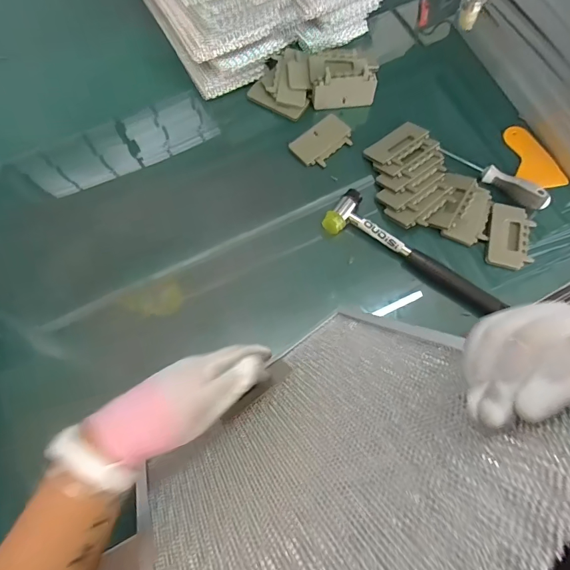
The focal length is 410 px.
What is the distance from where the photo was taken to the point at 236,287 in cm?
116.6

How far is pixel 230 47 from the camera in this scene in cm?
55.2

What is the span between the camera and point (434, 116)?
73.9 cm

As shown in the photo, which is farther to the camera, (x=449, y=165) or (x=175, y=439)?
(x=449, y=165)

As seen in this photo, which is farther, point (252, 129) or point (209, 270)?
point (209, 270)

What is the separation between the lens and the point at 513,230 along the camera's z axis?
0.529 m

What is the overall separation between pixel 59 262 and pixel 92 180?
265 millimetres

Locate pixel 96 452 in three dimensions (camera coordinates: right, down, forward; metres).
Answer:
(-0.133, 0.118, 0.293)

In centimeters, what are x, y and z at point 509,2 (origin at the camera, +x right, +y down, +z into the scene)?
(30.1, -37.7, 55.5)

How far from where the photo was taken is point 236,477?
1.253 feet

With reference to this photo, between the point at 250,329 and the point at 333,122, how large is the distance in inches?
28.46

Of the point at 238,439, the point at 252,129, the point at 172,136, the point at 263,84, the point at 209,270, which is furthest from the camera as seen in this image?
the point at 172,136

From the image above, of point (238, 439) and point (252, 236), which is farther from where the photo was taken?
point (252, 236)

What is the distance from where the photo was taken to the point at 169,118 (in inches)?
49.15

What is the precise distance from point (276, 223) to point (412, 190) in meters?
0.636

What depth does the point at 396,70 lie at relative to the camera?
0.759 metres

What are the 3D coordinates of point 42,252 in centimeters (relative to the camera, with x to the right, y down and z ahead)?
(-60.2, -8.2, 102.8)

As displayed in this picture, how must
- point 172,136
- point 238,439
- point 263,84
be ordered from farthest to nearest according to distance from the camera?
point 172,136
point 263,84
point 238,439

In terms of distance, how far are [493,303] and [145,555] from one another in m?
0.424

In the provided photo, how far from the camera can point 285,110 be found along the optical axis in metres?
0.587

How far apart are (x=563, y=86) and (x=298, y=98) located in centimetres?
34.0

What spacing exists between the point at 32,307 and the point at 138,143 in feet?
1.804

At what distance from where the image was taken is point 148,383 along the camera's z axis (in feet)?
1.108
